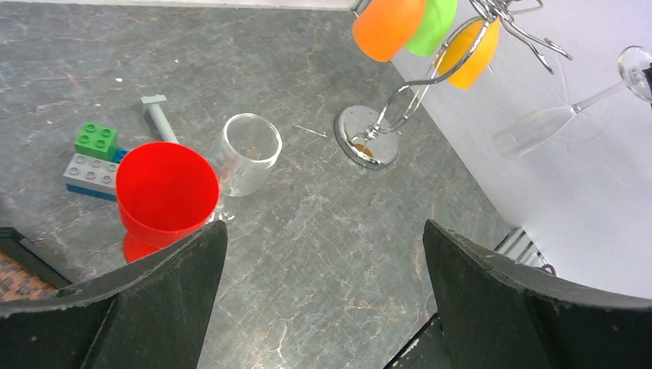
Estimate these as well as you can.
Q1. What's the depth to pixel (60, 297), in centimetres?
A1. 6.8 centimetres

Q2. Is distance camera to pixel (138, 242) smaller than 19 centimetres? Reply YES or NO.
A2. NO

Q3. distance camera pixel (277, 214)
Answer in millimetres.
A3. 506 millimetres

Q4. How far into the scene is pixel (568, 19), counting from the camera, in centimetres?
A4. 62.6 centimetres

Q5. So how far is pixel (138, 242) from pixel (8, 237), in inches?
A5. 4.4 inches

